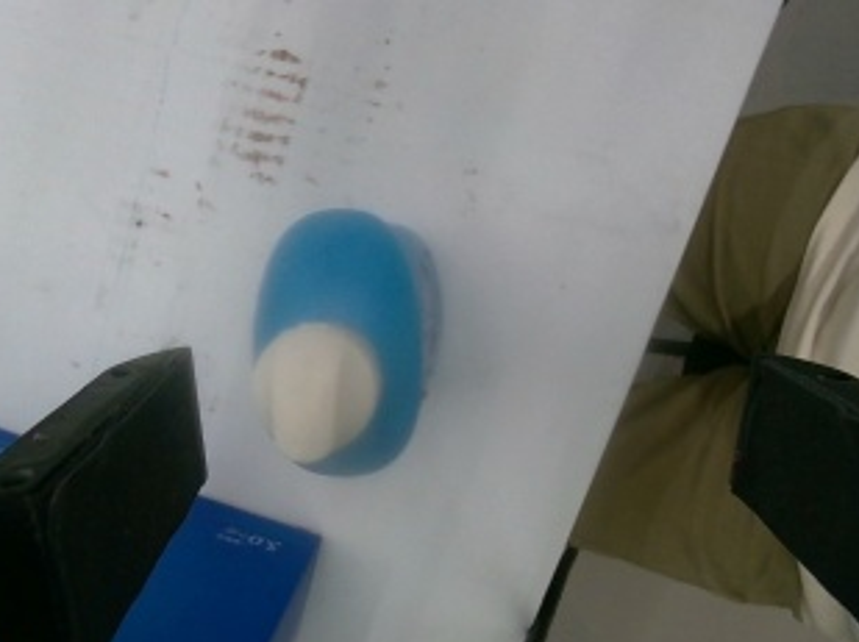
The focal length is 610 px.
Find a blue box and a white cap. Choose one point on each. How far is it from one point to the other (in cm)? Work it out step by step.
Blue box: at (215, 610), depth ≈ 27.4 cm
White cap: at (318, 376), depth ≈ 14.8 cm
Gap in the image plane ≈ 13.3 cm
Depth gap = 27.4 − 14.8 = 12.6 cm
Distance = √(gap in the image plane² + depth gap²) = √(13.3² + 12.6²) = 18.3 cm
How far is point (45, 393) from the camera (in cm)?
36.4
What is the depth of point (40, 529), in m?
0.060
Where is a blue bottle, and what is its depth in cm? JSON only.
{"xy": [346, 318], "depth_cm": 16.7}
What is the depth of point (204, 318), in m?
0.350
